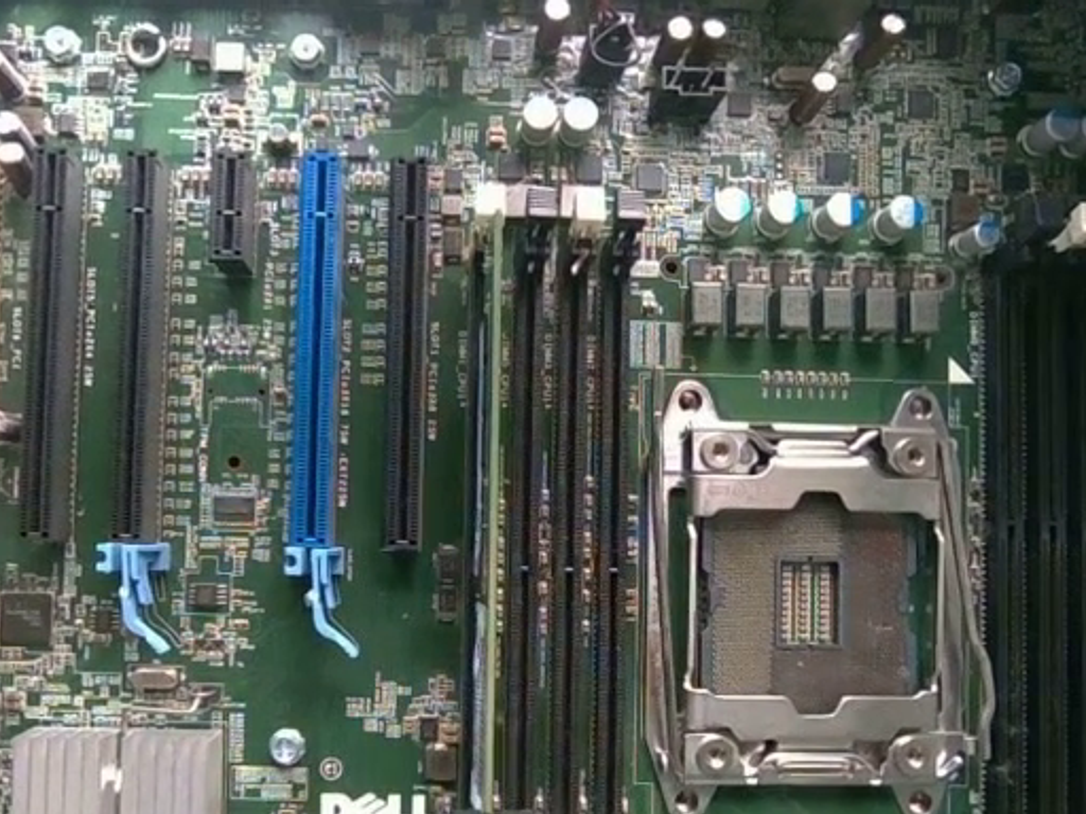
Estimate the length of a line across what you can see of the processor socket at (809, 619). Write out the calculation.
Actual span ≈ 8.4 cm
Endpoints: (809, 427), (809, 785)
Span in the image = 785 - 427 = 358 px
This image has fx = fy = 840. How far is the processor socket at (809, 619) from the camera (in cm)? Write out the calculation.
Distance = focal length * actual span / span in the image = 840 * 8.4 / 358 = 19.7 cm
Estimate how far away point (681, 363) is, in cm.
20.1
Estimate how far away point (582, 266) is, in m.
0.20
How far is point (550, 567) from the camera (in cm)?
19.6
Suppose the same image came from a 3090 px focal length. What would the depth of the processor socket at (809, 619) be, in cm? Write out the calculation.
Distance = focal length * actual span / span in the image = 3090 * 8.4 / 358 = 72.5 cm
